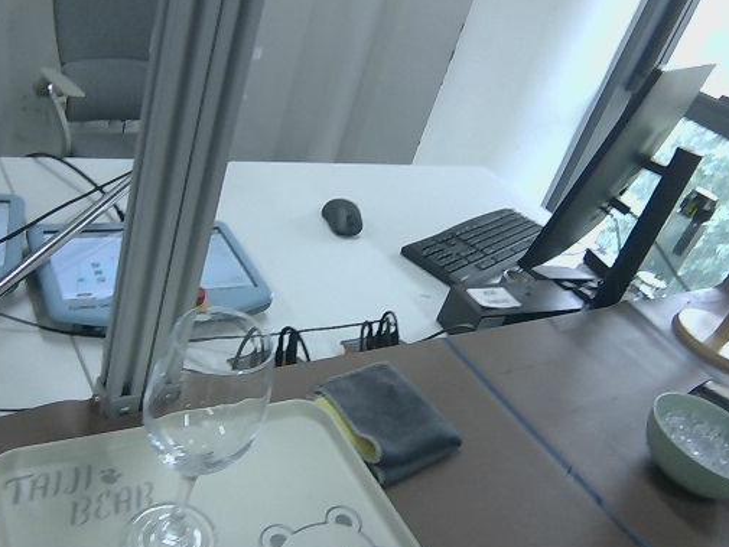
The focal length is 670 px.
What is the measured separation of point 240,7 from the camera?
438 millimetres

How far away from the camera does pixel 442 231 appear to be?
1.386 m

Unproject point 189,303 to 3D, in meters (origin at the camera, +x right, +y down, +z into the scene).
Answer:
(-0.144, 0.025, 0.547)

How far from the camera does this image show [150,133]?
1.506 ft

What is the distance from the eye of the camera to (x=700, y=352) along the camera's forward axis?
3.432ft

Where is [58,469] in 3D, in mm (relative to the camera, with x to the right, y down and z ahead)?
(-238, 153, 507)

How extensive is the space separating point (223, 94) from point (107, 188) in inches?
28.43

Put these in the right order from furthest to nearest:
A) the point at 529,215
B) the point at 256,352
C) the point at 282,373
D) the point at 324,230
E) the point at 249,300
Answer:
the point at 529,215 → the point at 324,230 → the point at 249,300 → the point at 282,373 → the point at 256,352

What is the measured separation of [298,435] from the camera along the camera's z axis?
24.57 inches

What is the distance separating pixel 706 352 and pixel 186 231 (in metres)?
0.860

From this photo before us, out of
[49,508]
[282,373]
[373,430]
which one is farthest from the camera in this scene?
[282,373]

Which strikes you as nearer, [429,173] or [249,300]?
[249,300]

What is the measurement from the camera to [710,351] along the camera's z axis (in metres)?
1.040

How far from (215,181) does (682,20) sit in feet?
9.677

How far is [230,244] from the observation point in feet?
3.370

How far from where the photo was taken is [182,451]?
399 mm

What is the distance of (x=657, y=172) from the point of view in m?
1.150

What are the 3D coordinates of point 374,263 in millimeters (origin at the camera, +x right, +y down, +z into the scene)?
(17, -18, 1189)

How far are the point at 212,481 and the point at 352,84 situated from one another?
90.74 inches

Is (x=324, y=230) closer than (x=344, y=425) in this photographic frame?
No

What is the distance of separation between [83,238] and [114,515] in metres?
0.536

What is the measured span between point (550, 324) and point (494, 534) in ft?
1.426

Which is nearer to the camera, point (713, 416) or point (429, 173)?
point (713, 416)
